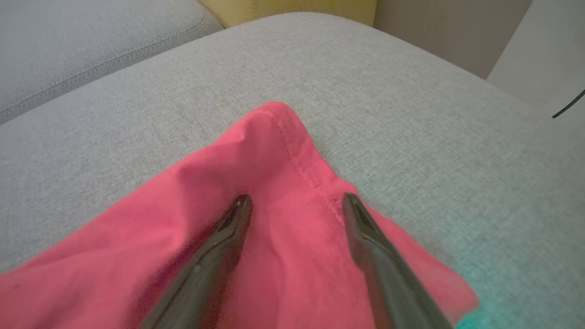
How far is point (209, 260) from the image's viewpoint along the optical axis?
74 millimetres

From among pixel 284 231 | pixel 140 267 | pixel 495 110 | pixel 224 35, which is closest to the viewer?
pixel 140 267

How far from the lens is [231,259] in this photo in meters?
0.083

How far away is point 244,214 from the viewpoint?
0.097m

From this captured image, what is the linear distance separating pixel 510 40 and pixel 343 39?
54.7 centimetres

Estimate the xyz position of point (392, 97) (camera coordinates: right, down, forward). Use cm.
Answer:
(7.0, -6.1, 15.8)

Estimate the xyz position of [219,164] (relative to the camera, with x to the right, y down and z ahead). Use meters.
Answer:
(-0.033, -0.008, 0.100)

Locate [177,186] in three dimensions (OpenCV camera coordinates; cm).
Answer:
(-4.6, 0.1, 9.0)

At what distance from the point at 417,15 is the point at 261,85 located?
17.35 inches

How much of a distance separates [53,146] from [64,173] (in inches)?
1.58

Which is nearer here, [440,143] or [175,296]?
[175,296]

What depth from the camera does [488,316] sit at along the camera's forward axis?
0.275 ft

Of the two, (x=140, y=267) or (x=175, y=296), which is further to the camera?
(x=140, y=267)

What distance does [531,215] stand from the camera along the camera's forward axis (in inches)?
4.15

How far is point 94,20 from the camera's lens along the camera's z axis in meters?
0.367

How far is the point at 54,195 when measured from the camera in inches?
5.01

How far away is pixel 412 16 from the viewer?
0.431 m

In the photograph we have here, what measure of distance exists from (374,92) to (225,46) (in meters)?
0.162

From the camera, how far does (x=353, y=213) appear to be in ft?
0.308

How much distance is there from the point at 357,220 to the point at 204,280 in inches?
2.32

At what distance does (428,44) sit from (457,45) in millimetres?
55

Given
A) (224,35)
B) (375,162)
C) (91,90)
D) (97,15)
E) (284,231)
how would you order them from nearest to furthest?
(284,231)
(375,162)
(91,90)
(224,35)
(97,15)

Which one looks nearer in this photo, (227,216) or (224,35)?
(227,216)
